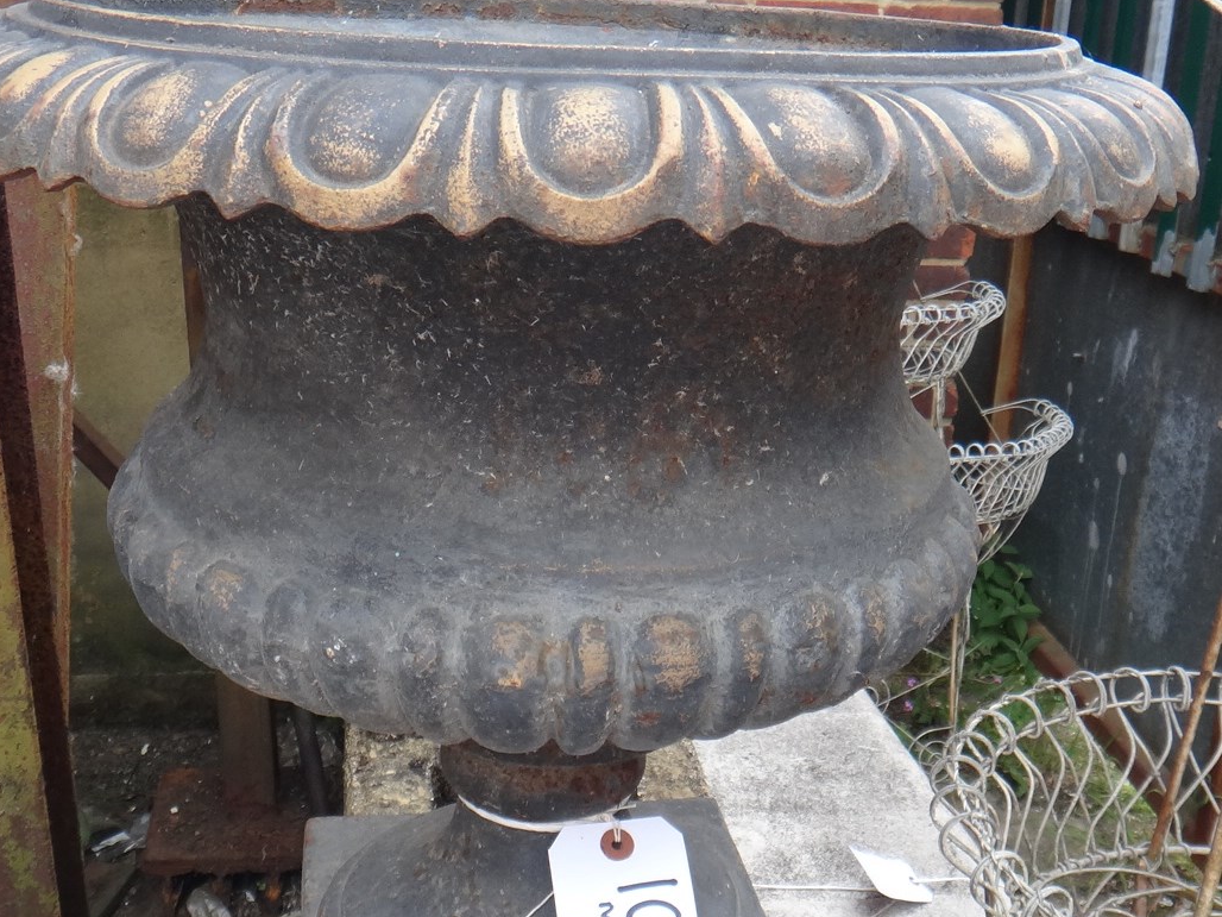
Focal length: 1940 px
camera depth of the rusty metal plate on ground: 151.6 cm
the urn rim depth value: 72.1 cm
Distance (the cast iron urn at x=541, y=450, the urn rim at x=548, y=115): 15.8 cm
